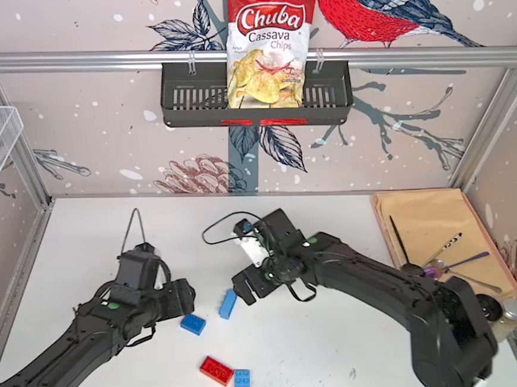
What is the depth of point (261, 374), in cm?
89.7
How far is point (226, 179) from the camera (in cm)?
125.0
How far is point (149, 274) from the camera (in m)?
0.69
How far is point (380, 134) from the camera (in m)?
1.17
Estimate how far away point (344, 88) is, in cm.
94.0
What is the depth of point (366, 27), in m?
0.94
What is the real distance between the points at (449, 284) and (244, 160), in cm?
75.8
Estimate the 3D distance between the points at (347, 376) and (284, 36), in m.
0.70
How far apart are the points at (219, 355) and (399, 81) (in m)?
0.78
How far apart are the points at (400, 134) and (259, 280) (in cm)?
62.9
